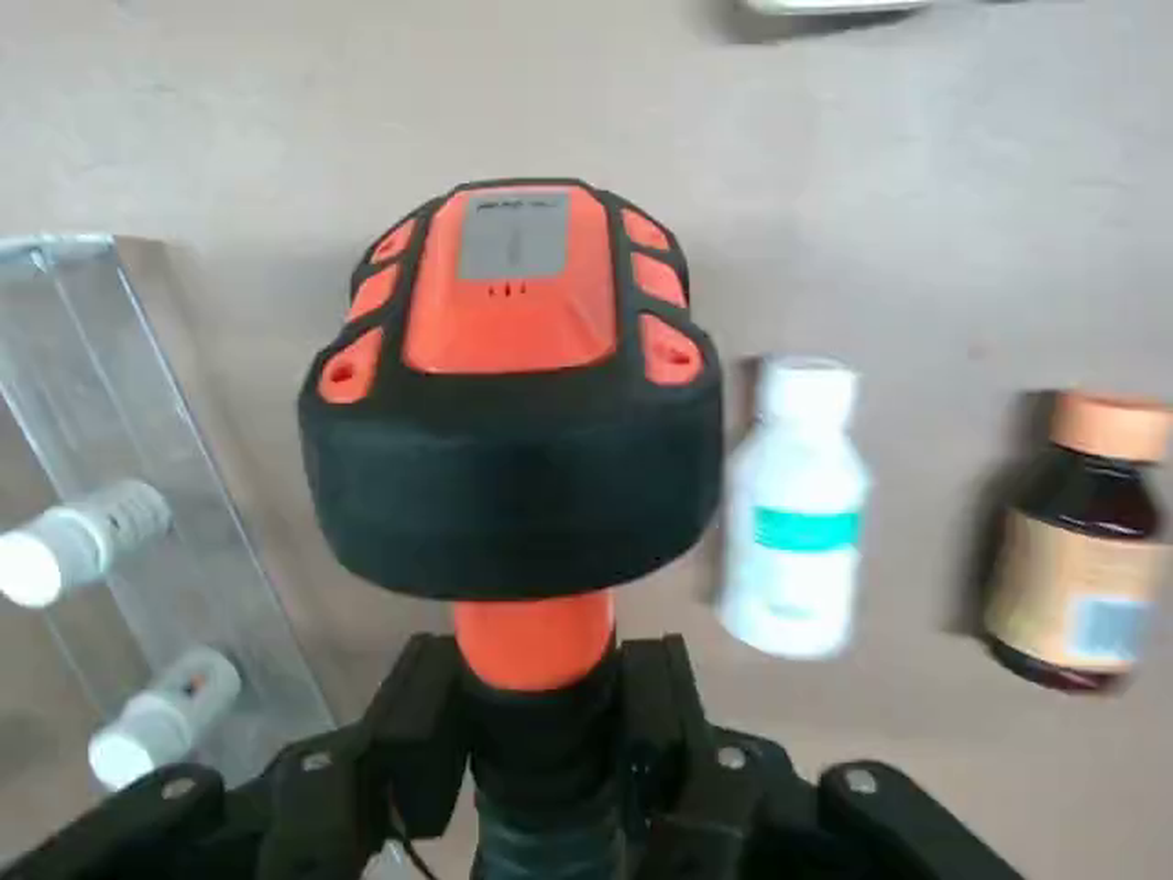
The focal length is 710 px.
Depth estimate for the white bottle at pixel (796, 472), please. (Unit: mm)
Somewhere near 231 millimetres.
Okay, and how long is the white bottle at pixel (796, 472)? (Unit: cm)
around 10.1 centimetres
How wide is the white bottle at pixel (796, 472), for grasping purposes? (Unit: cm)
My estimate is 4.2 centimetres.
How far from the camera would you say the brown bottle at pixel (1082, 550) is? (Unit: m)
About 0.228 metres.
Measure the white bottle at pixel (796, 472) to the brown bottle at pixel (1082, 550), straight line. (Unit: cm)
Around 9.6 centimetres.
